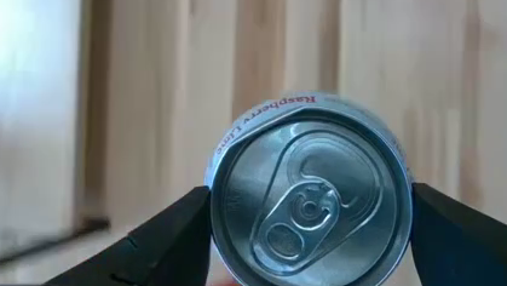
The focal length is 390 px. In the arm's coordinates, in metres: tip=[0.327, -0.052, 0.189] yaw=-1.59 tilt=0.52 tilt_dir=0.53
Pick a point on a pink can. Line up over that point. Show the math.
Pink can: pixel (310, 202)
Where the gripper would land: (310, 205)
Error right in the picture ≈ 0.002 m
Error up in the picture ≈ 0.002 m
Picture right, in the arm's axes = (cos(yaw), sin(yaw)) = (cos(-1.59), sin(-1.59)) = (-0.019, -1.000)
Picture up, in the arm's axes = (-sin(yaw), cos(yaw)) = (1.000, -0.019)
Move = error right × picture right + error up × picture up = 0.002 × (-0.019, -1.000) + 0.002 × (1.000, -0.019) = (0.002, -0.002) m
Goal = tip + move = (0.327, -0.052) + (0.002, -0.002) = (0.329, -0.054) m
Distance to move = √(0.002² + (-0.002)²) = 0.003 m
Lined up before the move (within 0.02 m)? 0.003 < 0.02, so yes
